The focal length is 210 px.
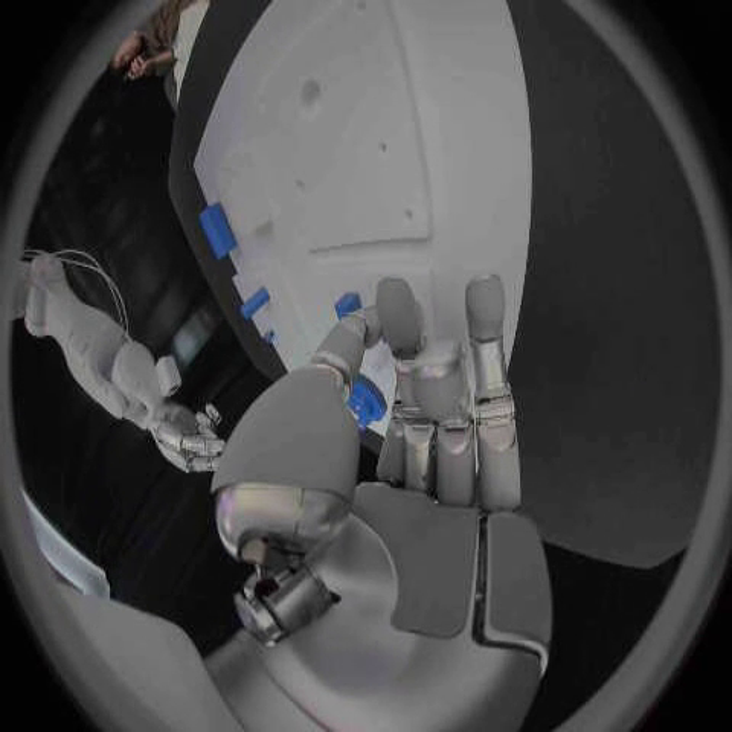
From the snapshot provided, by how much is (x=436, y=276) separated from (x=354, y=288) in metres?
0.064

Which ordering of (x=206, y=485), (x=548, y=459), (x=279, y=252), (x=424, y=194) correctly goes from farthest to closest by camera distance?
(x=206, y=485) > (x=279, y=252) > (x=548, y=459) > (x=424, y=194)

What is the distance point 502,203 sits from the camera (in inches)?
2.89

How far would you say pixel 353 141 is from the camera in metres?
0.087

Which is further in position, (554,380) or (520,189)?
(554,380)

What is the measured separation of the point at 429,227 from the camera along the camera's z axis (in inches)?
3.79

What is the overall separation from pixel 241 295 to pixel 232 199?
150mm

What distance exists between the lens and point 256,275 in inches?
9.36

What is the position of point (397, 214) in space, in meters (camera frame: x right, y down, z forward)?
(0.015, -0.066, 0.100)

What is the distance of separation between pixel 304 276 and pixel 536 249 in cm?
18.7

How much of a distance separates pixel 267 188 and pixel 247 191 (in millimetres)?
34

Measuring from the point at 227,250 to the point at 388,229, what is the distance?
0.250 m

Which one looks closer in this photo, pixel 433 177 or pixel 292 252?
pixel 433 177

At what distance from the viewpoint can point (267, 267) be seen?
22.1 cm

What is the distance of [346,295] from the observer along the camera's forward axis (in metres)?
0.154

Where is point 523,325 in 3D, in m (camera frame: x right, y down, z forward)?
(0.094, -0.020, 0.104)

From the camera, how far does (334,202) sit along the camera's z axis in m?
0.117

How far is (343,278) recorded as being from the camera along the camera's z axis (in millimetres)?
154

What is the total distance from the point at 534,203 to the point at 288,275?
0.214m

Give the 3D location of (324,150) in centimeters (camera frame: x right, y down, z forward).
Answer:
(-2.7, -10.5, 9.8)

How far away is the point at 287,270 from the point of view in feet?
0.664

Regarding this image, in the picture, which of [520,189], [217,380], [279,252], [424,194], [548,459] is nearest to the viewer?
[520,189]

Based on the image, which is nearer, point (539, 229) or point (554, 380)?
point (539, 229)
